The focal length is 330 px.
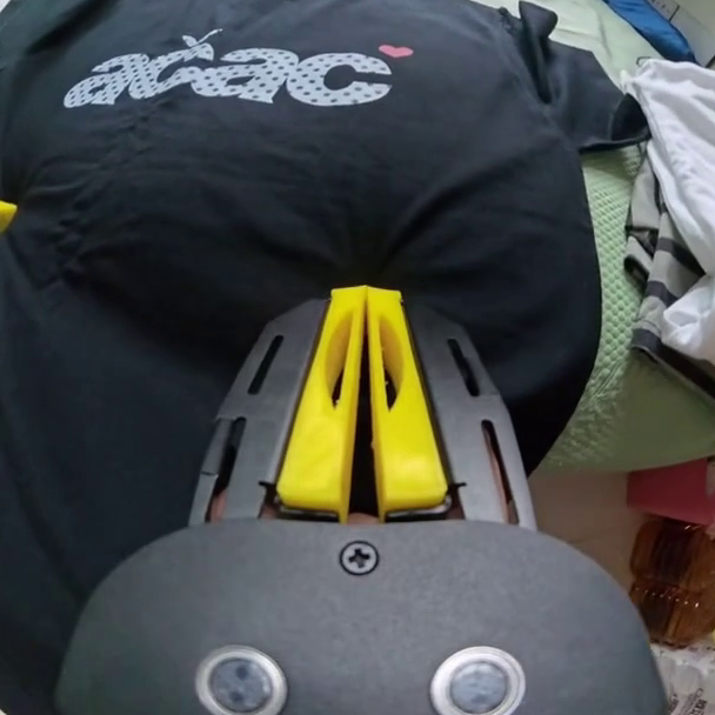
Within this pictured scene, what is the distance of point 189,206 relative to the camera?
0.469 ft

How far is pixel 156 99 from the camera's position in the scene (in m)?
0.16

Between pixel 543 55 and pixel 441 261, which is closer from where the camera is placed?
pixel 441 261

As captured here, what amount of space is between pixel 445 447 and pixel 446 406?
11 millimetres

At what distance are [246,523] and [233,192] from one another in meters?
0.15

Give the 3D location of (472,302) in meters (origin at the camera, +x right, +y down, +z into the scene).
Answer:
(0.054, -0.025, 0.147)

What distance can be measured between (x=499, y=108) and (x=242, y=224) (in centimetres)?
18.7

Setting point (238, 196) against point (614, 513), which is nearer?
point (238, 196)

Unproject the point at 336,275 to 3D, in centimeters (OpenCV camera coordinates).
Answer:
(-1.0, -3.7, 14.6)

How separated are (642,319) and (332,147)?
0.680 ft

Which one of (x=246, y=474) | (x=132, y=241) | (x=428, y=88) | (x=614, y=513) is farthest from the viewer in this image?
(x=614, y=513)

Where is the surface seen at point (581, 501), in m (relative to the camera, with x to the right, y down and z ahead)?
(0.489, 0.340, 0.600)

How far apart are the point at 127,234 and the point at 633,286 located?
297 millimetres

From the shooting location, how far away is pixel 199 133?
0.500ft

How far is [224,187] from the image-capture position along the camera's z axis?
0.15 metres

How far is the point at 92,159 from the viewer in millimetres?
142

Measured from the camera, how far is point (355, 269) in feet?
0.48

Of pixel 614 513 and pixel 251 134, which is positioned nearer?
pixel 251 134

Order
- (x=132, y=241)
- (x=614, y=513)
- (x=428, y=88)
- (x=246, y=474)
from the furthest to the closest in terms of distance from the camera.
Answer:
(x=614, y=513)
(x=428, y=88)
(x=132, y=241)
(x=246, y=474)

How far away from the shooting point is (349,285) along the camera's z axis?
14.6cm

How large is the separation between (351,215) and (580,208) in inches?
5.55

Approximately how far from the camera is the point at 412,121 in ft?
0.53

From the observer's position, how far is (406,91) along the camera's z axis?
0.17m
